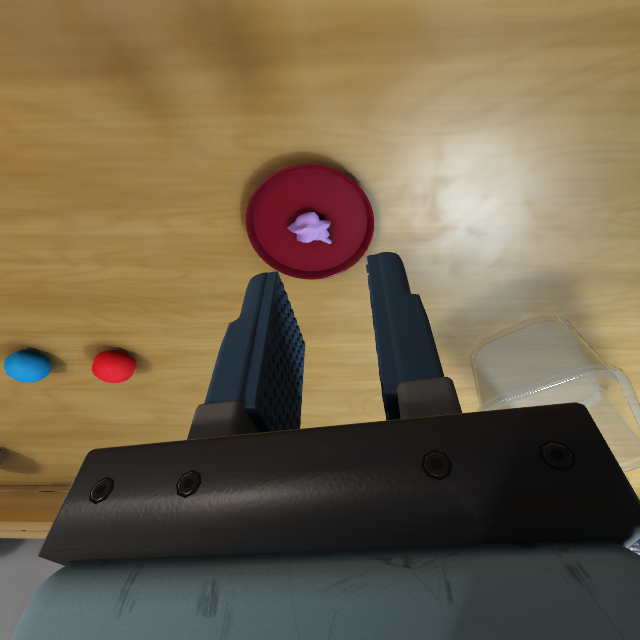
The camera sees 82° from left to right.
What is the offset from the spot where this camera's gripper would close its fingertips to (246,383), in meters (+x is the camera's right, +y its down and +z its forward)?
(-0.022, 0.021, -0.042)

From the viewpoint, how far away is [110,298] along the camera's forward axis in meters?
0.255

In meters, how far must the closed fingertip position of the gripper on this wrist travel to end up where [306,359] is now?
0.171

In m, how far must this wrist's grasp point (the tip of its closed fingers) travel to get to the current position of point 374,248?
0.103

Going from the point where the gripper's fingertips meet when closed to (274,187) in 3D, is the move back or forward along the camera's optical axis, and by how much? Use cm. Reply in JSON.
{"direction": "forward", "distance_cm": 6.3}

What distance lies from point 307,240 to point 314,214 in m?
0.015

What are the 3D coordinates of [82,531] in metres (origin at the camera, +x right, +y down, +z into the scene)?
(-0.041, 0.037, 0.064)

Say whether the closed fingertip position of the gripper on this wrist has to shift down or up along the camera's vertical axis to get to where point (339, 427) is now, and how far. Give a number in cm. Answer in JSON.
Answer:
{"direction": "down", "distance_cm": 2.5}

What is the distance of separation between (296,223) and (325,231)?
0.017 meters

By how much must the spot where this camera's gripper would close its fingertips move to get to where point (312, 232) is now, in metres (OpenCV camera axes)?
(-0.009, -0.043, 0.072)

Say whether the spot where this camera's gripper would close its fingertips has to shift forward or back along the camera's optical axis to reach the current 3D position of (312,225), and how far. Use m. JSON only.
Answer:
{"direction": "forward", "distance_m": 0.070}

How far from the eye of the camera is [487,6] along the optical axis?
0.144 metres

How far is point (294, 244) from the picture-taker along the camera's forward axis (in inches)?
8.60

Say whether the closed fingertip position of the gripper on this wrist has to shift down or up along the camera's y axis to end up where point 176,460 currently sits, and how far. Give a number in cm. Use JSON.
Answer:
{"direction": "down", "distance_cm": 3.2}

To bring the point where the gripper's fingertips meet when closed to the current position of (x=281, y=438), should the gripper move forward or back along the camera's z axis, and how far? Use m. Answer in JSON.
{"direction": "back", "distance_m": 0.063}

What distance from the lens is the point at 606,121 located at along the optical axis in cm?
17.2

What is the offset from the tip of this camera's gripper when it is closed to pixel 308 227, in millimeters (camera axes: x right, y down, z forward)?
(-11, -45, 69)

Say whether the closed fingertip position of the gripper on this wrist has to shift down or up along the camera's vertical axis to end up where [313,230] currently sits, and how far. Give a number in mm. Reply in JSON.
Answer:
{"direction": "up", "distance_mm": 44}

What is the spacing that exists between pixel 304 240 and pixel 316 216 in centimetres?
1.5

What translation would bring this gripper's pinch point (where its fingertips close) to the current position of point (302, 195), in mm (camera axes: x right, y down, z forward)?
(-14, -61, 66)
